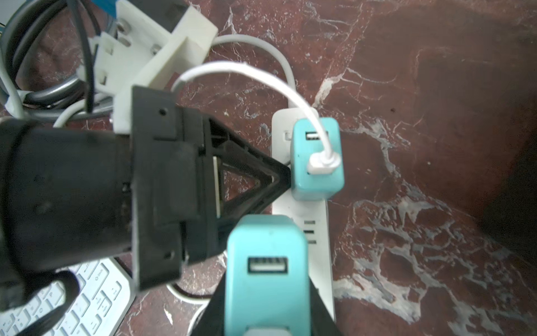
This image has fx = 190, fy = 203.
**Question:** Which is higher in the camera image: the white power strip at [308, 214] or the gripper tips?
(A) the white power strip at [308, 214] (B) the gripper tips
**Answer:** A

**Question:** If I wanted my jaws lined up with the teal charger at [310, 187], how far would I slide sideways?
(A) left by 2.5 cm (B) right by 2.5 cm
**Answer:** B

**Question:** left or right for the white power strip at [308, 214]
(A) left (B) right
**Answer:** B

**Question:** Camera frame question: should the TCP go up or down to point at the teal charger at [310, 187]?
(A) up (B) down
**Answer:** A

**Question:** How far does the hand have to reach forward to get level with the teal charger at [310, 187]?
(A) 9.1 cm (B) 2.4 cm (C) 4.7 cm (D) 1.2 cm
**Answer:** B

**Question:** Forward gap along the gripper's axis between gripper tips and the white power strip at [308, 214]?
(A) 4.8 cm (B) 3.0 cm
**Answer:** A

